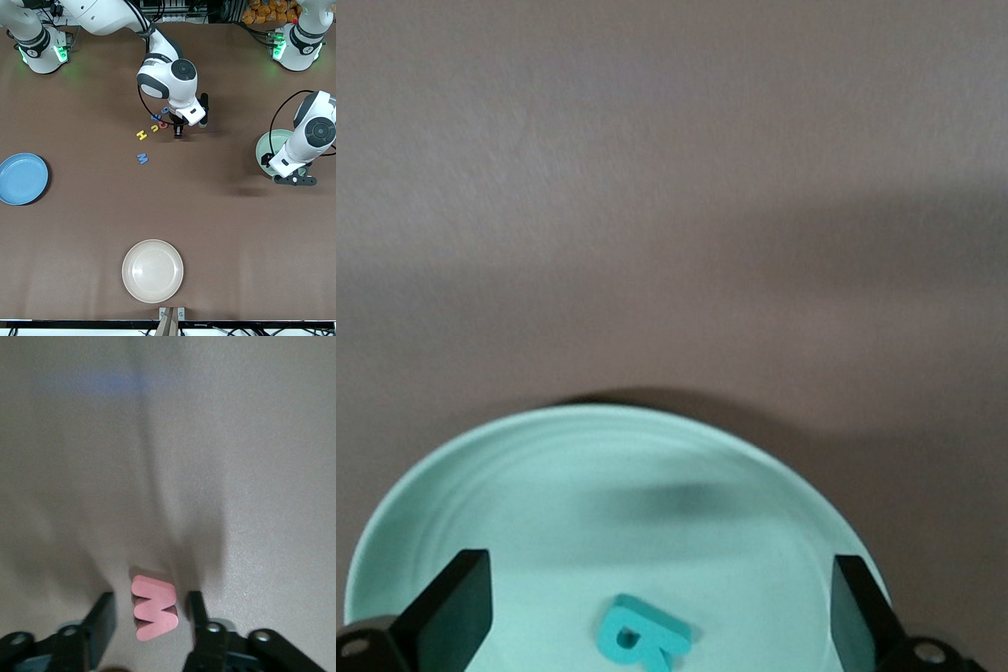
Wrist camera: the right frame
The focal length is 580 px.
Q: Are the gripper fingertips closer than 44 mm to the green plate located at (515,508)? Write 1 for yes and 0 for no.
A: 0
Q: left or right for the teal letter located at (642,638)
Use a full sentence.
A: The side of the gripper that the teal letter located at (642,638) is on is the left.
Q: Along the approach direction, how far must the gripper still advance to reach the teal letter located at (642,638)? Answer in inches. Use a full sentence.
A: To be level with the teal letter located at (642,638), the gripper must still advance 2.0 in.
